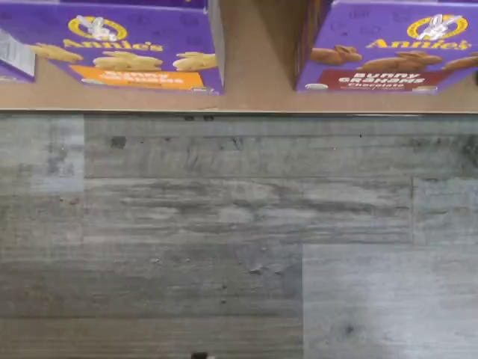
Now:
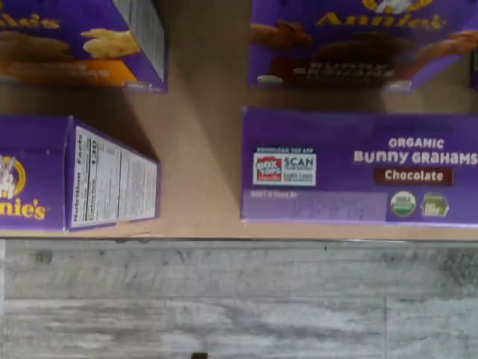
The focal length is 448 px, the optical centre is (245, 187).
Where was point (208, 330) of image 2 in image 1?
[258, 205]
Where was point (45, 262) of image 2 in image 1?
[119, 147]
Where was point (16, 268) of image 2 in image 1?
[94, 151]
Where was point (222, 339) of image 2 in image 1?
[271, 213]
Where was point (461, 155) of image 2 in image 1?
out of view
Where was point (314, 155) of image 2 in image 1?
out of view
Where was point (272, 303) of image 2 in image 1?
[313, 182]
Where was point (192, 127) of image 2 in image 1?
[252, 16]
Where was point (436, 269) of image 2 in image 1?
[457, 153]
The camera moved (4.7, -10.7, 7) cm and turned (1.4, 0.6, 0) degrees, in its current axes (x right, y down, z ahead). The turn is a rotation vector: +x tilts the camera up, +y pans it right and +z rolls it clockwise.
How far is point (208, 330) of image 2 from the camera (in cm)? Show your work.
In image 1: (258, 205)
Lens distortion: small
Without the rotation = (258, 205) rotated by (-1.4, -0.6, 0) degrees = (253, 216)
Disparity in y = 216 - 330 = -114 px
Pixels from centre = 216 - 187 = 29 px
Depth = (focal length * move down - pixels from centre * move ahead) / disparity = (448 * (-10.7) - 29 * 7) / (-114) = (-4793.6 - 203) / (-114) = -4996.6 / (-114) = 43.8 cm
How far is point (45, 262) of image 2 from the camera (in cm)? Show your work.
In image 1: (119, 147)
Lens distortion: small
Without the rotation = (119, 147) rotated by (-1.4, -0.6, 0) degrees = (114, 158)
Disparity in y = 158 - 262 = -104 px
Pixels from centre = 158 - 187 = -29 px
Depth = (focal length * move down - pixels from centre * move ahead) / disparity = (448 * (-10.7) - (-29) * 7) / (-104) = (-4793.6 - (-203)) / (-104) = -4590.6 / (-104) = 44.1 cm
